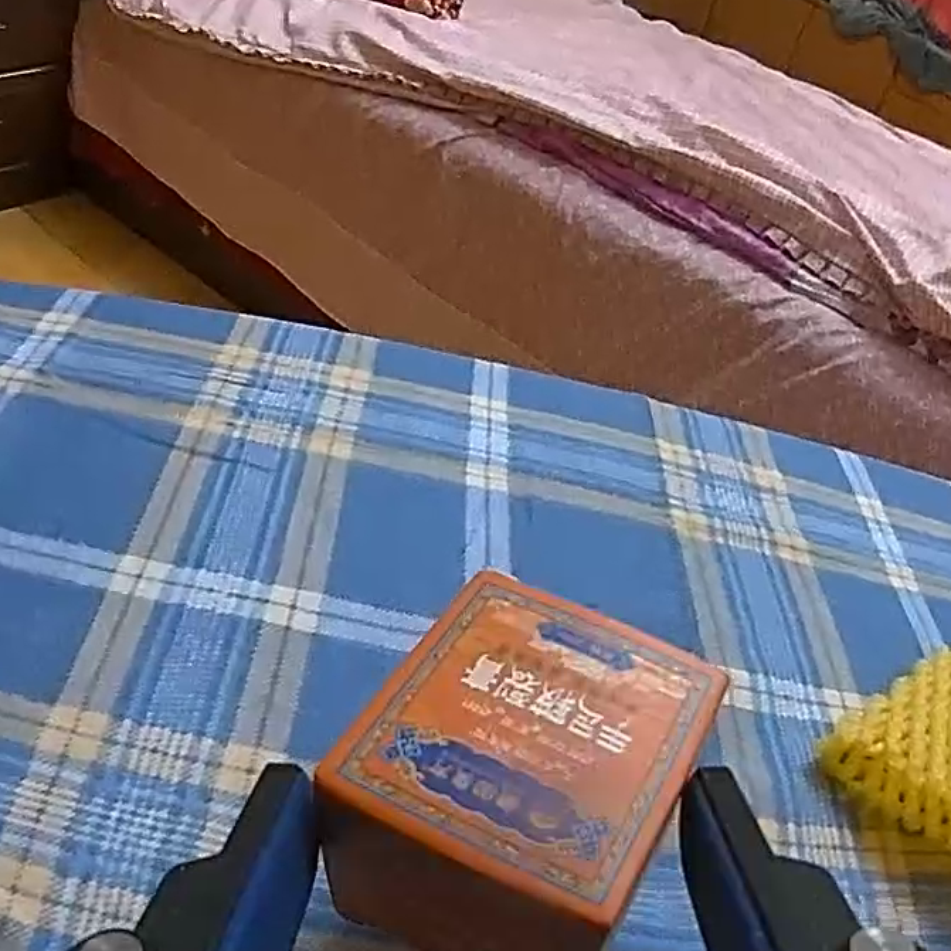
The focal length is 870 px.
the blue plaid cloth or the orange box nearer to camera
the orange box
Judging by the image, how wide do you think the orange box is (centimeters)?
4.2 centimeters
